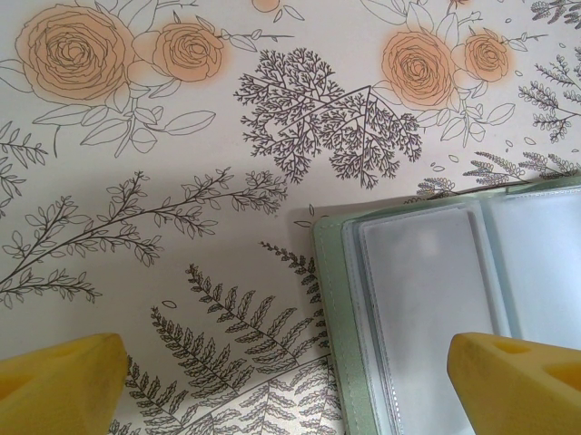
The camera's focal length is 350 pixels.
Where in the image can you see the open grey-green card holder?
<409, 308>
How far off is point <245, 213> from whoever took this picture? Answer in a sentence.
The camera sees point <245, 213> at a depth of 140 mm.
